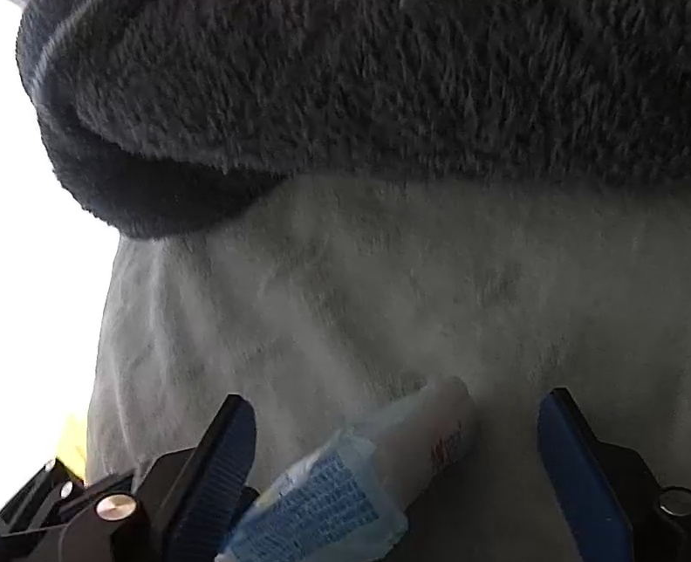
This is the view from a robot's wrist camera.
<question>is pixel (39, 362) behind pixel (198, 248) depth-wise</question>
<answer>yes</answer>
<question>is pixel (379, 61) behind pixel (186, 103) depth-wise</question>
<answer>no</answer>
<question>is pixel (57, 243) behind pixel (520, 197) depth-wise</question>
<answer>yes</answer>
<question>How far do you reckon pixel (379, 61) is from pixel (198, 248) in cm? Leave out the unit.</question>
<answer>19.3</answer>
<question>Taking depth into account, what's the distance between pixel (39, 362) and pixel (435, 240) in cm? Leave out the unit.</question>
<answer>132.7</answer>
